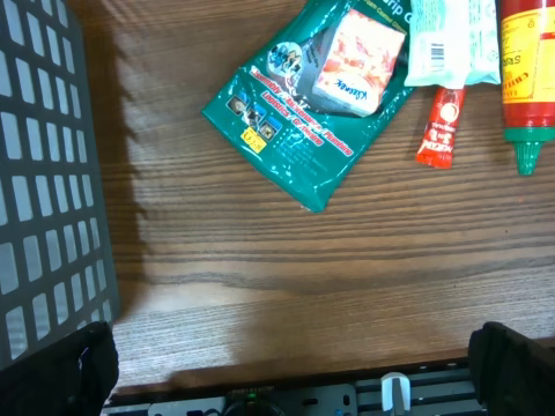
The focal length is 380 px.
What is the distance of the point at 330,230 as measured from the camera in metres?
0.362

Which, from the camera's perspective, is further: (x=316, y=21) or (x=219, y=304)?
(x=219, y=304)

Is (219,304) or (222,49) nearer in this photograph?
(222,49)

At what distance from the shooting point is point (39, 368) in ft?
0.237

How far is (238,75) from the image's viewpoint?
323 mm

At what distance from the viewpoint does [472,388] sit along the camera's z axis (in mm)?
355

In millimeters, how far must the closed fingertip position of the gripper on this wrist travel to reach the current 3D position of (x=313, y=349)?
303

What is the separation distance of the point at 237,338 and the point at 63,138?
0.776 ft

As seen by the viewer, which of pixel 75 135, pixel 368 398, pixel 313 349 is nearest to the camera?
pixel 75 135

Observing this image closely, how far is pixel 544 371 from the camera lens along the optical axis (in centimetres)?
6.8

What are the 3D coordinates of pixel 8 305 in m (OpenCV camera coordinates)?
(-0.141, 0.052, 0.204)

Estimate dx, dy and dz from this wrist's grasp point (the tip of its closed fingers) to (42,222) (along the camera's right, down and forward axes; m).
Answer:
(-0.152, -0.025, 0.148)

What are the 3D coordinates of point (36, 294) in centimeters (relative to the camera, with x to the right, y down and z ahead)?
(-14.2, 5.1, 22.8)

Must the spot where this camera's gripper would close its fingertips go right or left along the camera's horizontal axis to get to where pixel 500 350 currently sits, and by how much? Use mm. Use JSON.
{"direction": "right", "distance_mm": 47}

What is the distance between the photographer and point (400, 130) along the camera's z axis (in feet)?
1.145

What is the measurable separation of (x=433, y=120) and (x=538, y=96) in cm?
8.4

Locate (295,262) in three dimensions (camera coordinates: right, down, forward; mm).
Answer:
(18, 54, 367)

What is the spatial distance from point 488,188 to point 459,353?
0.168 metres

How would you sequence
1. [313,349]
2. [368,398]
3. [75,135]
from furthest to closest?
1. [313,349]
2. [368,398]
3. [75,135]

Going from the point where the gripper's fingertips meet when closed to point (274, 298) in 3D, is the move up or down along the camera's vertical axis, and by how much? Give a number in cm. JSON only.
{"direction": "down", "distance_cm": 5.6}

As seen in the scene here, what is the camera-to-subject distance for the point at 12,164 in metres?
0.220

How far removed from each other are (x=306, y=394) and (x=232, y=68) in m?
0.313

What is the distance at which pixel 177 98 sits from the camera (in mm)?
357

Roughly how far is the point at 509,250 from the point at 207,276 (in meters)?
0.298

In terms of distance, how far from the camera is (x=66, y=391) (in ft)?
0.261

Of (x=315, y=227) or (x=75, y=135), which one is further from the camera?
(x=315, y=227)

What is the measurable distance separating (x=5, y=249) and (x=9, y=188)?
0.112 feet
